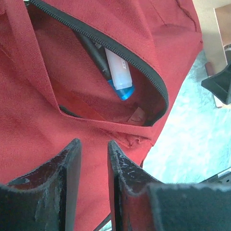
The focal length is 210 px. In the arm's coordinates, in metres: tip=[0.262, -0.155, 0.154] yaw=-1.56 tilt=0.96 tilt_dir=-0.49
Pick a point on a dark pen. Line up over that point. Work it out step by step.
Dark pen: pixel (94, 55)
Where the gripper would land: (46, 125)
Offset right in the image ≈ 0.045 m
Offset up in the image ≈ 0.078 m
Image right, in the arm's axes = (cos(yaw), sin(yaw)) = (cos(-1.56), sin(-1.56)) = (0.011, -1.000)
Image up, in the arm's axes = (-sin(yaw), cos(yaw)) = (1.000, 0.011)
Move = offset right * image right + offset up * image up = 0.045 * (0.011, -1.000) + 0.078 * (1.000, 0.011) = (0.078, -0.044) m
New position = tip + move = (0.262, -0.155) + (0.078, -0.044) = (0.340, -0.199) m
Distance to move = sqrt(0.078^2 + (-0.044)^2) = 0.090 m
Lined up to begin with (within 0.02 m)? 0.090 >= 0.02, so no
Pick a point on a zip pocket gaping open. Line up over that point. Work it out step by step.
Zip pocket gaping open: pixel (111, 96)
Where the gripper would land: (46, 125)
Offset right in the image ≈ 0.073 m
Offset up in the image ≈ 0.033 m
Image right, in the arm's axes = (cos(yaw), sin(yaw)) = (cos(-1.56), sin(-1.56)) = (0.011, -1.000)
Image up, in the arm's axes = (-sin(yaw), cos(yaw)) = (1.000, 0.011)
Move = offset right * image right + offset up * image up = 0.073 * (0.011, -1.000) + 0.033 * (1.000, 0.011) = (0.034, -0.073) m
New position = tip + move = (0.262, -0.155) + (0.034, -0.073) = (0.296, -0.228) m
Distance to move = sqrt(0.034^2 + (-0.073)^2) = 0.081 m
Lined up to begin with (within 0.02 m)? 0.081 >= 0.02, so no
